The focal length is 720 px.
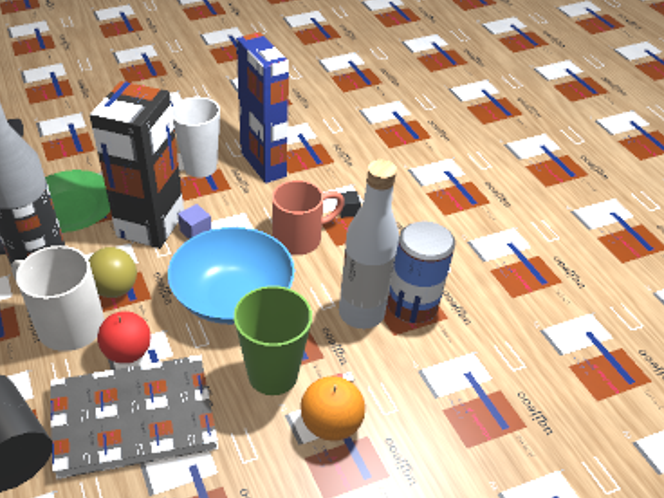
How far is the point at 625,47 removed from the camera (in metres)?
1.459

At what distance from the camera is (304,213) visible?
0.964 m

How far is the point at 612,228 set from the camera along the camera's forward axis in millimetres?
1092

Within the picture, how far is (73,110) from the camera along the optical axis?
1238 mm

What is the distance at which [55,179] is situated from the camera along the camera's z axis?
1083 millimetres

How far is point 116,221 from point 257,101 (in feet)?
0.858

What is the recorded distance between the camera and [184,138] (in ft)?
3.506

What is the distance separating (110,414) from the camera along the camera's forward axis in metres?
0.789

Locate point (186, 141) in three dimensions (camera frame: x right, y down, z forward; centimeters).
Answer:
(-21.6, -15.9, 107.3)

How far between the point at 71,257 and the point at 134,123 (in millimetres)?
181

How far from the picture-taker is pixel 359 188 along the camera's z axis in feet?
3.698

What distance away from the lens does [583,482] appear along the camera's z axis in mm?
793

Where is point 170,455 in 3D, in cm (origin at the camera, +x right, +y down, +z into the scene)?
(-17.9, 22.9, 77.3)

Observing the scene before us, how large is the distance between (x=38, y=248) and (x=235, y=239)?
0.845 ft

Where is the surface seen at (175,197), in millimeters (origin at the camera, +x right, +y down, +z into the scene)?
(-222, -74, 1020)
